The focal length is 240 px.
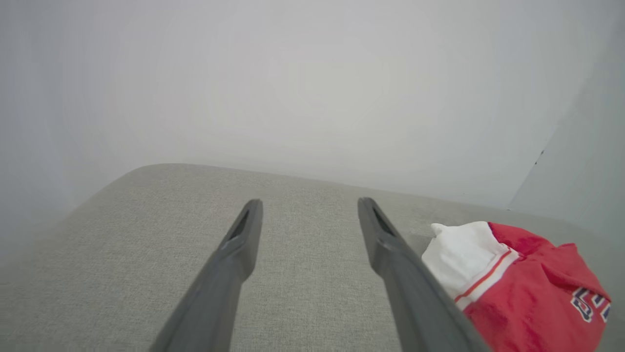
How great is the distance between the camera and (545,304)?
0.214 meters

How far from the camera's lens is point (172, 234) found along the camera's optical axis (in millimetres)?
311

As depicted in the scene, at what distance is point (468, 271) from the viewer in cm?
25.4

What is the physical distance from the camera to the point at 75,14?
0.445m

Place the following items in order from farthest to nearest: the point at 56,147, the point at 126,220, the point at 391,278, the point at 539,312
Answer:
the point at 56,147 > the point at 126,220 > the point at 539,312 > the point at 391,278

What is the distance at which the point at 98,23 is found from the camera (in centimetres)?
45.8

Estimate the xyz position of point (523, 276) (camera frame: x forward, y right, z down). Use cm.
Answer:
(24.2, 22.5, 11.5)

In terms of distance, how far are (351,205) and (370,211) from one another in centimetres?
32.1

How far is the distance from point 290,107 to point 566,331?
1.824 ft

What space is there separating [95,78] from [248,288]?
57.9cm

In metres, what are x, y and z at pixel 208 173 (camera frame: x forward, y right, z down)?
(0.463, -0.200, 0.010)

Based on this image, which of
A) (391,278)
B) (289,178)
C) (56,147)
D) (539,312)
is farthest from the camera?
(56,147)

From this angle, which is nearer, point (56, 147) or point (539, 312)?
point (539, 312)

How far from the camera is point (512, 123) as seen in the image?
65.5 cm

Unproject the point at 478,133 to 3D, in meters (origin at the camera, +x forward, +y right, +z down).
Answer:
(0.658, 0.466, -0.098)

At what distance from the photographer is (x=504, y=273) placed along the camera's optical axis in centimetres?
24.9

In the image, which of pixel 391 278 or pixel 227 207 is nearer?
pixel 391 278

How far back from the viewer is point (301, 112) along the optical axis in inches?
22.95

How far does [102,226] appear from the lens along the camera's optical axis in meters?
0.317

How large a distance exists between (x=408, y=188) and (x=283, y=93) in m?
0.453

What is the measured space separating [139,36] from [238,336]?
1.894 ft

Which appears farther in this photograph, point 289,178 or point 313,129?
point 313,129

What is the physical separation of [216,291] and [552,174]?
107.3cm
